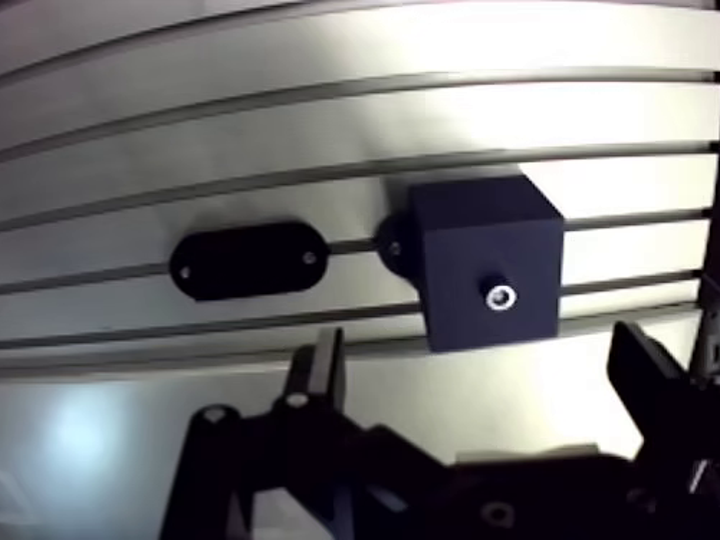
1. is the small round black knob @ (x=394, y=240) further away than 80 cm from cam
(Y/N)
N
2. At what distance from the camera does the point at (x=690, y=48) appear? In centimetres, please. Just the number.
28.7
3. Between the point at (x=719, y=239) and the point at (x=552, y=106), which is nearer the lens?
point at (x=552, y=106)
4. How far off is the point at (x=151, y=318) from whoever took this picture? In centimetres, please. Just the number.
37.4
